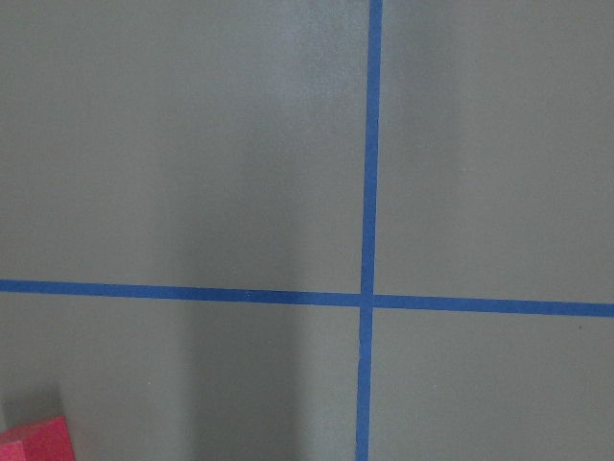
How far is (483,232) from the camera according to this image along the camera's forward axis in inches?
13.31

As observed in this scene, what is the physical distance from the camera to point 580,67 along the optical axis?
337mm

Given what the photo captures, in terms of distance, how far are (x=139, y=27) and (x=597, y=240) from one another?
39.7 cm

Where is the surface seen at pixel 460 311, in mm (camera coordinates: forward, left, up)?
(337, -116, -63)

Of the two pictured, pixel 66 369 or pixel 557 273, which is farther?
pixel 66 369

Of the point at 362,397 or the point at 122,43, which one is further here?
the point at 122,43

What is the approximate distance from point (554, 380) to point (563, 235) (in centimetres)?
10.9

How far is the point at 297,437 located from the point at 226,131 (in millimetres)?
246

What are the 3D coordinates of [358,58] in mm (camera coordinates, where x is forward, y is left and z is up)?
(349, -40, 134)

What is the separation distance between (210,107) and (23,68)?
0.16 m

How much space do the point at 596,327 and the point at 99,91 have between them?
431mm

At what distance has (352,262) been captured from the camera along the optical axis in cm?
34.4

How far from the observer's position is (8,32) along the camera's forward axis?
0.37 meters

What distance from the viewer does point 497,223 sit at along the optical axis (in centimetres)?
33.8

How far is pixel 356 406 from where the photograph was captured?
13.38 inches

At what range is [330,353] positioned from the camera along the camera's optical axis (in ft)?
1.12

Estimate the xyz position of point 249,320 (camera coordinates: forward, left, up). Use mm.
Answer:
(348, 45, -72)

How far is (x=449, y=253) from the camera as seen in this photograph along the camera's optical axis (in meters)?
0.34

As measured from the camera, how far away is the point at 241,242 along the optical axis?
1.149 ft

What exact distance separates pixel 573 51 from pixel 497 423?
0.29m
